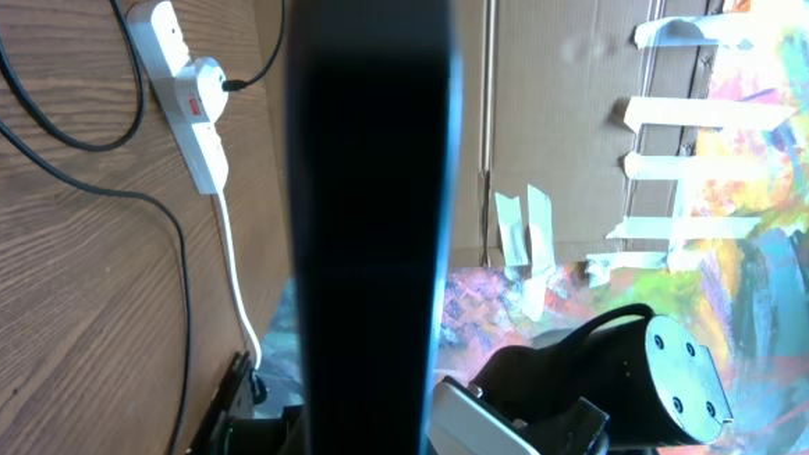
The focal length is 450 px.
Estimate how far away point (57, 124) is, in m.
0.307
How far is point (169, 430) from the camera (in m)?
0.436
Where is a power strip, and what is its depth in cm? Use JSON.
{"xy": [185, 78], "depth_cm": 43.0}
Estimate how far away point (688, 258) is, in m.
1.045
